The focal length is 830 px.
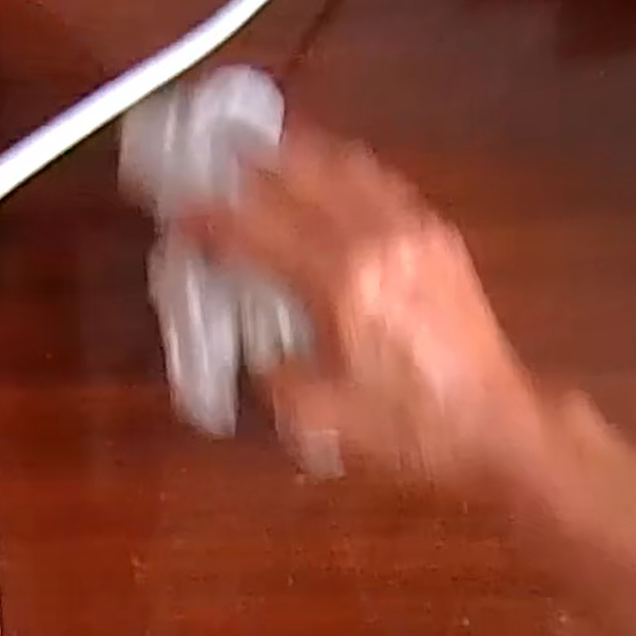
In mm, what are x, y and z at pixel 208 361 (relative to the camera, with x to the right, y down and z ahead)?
(-39, 15, 286)

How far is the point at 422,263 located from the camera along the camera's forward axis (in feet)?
0.91

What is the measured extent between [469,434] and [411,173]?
25.3 centimetres

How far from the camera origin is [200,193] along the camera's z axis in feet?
0.96

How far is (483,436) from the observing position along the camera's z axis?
0.27 m

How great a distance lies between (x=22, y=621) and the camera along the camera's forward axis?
2.333 feet

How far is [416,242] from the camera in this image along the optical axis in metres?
0.28

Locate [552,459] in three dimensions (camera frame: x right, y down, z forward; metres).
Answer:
(0.071, 0.043, 0.269)

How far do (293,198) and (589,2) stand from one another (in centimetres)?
26.0

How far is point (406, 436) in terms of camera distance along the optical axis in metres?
0.27

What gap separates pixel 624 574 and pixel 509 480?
0.132ft

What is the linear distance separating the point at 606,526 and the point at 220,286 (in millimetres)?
141

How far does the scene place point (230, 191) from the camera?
288 mm

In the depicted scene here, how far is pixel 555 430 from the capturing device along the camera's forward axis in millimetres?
277

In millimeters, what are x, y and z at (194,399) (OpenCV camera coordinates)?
(-44, 28, 290)

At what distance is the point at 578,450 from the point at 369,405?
66mm

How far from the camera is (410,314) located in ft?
0.86

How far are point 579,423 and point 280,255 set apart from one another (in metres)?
0.11
